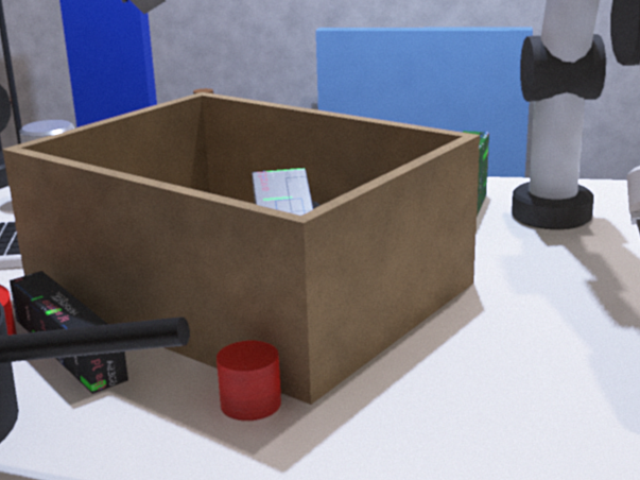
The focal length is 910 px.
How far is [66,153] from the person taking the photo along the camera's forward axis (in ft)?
3.297

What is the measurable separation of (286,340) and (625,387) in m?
0.303

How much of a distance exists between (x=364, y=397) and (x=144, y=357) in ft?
0.737

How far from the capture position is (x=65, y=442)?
751 mm

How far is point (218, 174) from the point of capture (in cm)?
118.6

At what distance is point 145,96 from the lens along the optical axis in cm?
258.7

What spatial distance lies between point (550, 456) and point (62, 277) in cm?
53.5

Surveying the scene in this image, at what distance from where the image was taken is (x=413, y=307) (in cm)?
90.7

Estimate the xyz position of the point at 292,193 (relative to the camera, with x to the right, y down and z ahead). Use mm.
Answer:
(-28, -46, 907)

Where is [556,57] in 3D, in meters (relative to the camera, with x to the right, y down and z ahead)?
(0.282, -0.217, 1.081)

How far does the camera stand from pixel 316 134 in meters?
1.064

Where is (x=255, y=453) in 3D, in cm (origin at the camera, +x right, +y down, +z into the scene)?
(-5.2, 17.1, 72.8)

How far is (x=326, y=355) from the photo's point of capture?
79.5 cm

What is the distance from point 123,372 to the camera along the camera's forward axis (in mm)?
832

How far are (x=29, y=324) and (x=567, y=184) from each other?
667 millimetres

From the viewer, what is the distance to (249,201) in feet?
3.827
